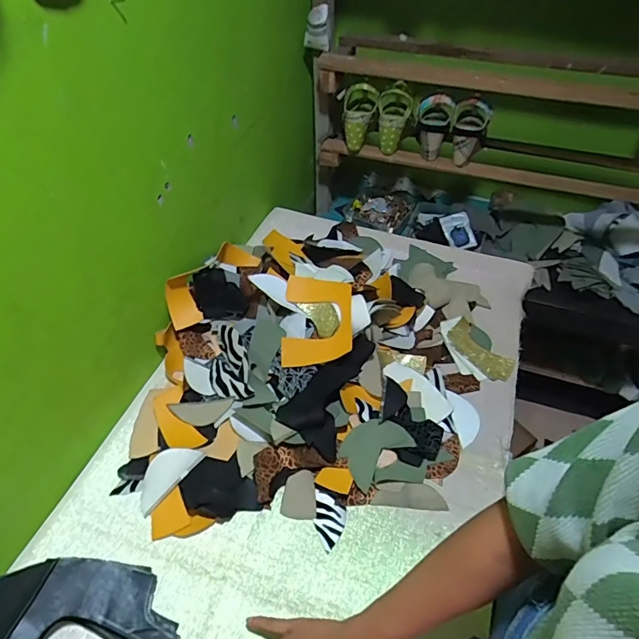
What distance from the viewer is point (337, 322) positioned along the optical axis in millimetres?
734

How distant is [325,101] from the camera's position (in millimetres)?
1045

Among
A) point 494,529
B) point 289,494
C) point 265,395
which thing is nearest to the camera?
point 494,529

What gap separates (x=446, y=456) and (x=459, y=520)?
0.305ft

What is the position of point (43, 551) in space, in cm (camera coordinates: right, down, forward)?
(-36.2, 30.3, 58.9)

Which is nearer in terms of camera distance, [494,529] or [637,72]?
[494,529]

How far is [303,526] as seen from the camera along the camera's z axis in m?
0.624

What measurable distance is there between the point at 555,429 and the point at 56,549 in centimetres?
143.1

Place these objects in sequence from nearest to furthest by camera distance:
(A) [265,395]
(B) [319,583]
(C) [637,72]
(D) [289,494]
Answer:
(B) [319,583]
(D) [289,494]
(A) [265,395]
(C) [637,72]

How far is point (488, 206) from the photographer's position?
1292 mm

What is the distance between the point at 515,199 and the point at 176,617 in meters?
1.233

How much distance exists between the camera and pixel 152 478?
2.130 ft

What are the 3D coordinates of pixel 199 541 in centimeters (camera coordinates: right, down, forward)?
(-16.2, 30.0, 60.7)

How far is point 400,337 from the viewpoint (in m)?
0.830

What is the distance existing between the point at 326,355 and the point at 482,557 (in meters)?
0.389

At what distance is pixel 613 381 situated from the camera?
1331mm

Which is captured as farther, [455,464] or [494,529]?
[455,464]

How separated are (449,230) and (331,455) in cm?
70.0

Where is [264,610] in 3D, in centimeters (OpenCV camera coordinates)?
(-6.9, 36.2, 55.9)

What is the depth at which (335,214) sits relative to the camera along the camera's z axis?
126.7 cm

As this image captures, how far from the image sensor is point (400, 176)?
1370mm

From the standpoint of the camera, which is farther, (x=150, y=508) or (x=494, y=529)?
(x=150, y=508)

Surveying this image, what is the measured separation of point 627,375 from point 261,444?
114.9cm
